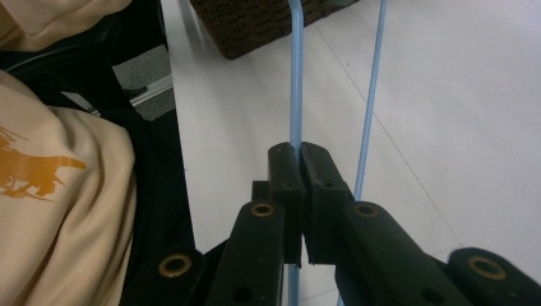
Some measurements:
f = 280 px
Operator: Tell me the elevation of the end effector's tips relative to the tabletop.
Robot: 13.2 cm
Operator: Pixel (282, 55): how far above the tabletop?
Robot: 0.0 cm
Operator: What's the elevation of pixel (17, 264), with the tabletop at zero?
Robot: 4.2 cm
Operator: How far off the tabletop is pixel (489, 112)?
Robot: 0.0 cm
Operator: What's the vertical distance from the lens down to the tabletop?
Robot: 23.2 cm
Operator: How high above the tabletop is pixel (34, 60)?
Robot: 6.1 cm
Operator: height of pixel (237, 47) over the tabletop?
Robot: 1.5 cm
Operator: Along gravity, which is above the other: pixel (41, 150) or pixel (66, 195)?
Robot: pixel (41, 150)
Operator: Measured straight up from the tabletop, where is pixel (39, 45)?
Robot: 7.2 cm
